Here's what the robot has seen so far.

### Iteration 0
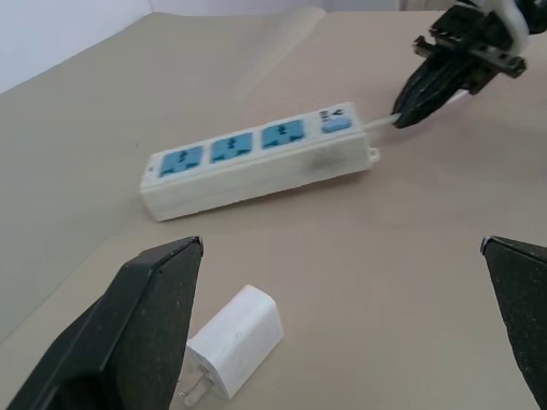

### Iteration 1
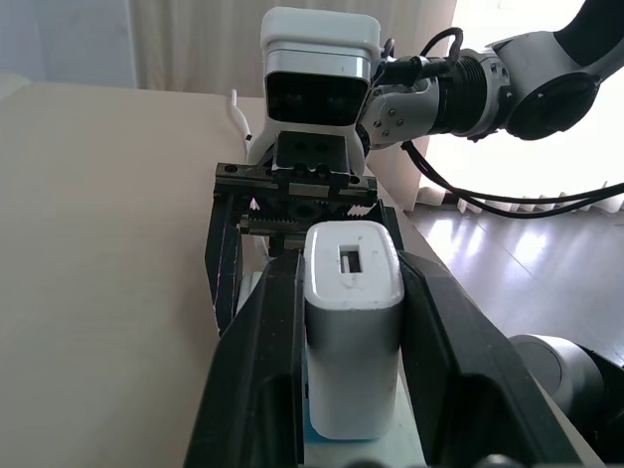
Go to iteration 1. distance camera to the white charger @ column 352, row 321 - 8.3 centimeters
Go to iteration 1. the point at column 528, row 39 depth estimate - 28.7 centimeters
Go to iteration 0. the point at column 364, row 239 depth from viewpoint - 28.7 centimeters
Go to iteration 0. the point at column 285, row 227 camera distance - 30.9 centimeters
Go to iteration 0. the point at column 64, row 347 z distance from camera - 6.3 centimeters
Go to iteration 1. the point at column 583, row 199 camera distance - 28.0 centimeters
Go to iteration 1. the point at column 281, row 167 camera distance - 17.5 centimeters
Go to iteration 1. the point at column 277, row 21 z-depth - 13.9 centimeters
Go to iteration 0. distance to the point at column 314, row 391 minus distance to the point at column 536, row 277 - 13.2 centimeters
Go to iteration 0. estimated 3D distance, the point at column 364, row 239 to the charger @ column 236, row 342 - 12.4 centimeters
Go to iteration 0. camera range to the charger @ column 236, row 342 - 20.5 centimeters
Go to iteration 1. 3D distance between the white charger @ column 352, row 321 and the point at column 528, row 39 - 30.4 centimeters
